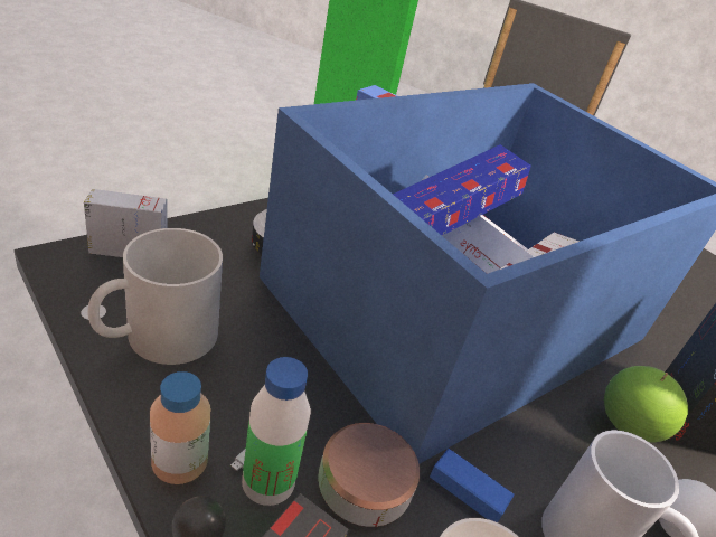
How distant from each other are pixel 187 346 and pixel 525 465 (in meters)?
0.351

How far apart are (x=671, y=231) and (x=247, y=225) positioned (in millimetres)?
510

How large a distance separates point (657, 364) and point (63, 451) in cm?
124.1

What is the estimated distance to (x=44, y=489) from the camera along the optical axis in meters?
1.273

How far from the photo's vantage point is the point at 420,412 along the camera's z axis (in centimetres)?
52.2

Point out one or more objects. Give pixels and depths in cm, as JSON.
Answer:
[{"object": "bottle", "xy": [276, 433], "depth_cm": 43.9}, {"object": "ball", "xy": [695, 508], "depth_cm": 51.4}, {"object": "block", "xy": [471, 486], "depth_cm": 52.6}, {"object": "can", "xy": [368, 474], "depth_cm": 49.8}]

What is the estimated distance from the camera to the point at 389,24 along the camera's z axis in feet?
6.621

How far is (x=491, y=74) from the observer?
2.200 m

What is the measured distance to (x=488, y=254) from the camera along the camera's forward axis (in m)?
0.654

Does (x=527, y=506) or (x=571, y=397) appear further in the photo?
(x=571, y=397)

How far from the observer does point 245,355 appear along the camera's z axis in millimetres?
623

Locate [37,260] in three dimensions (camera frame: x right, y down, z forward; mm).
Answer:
(-365, -10, 677)

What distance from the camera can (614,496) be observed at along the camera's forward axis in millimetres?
447

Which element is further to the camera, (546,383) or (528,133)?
(528,133)

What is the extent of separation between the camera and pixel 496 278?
0.433m

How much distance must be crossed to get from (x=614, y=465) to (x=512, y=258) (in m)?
0.225

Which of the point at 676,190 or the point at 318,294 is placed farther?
the point at 676,190

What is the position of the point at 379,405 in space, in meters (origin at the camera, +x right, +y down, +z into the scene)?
(0.021, 0.132, 0.573)
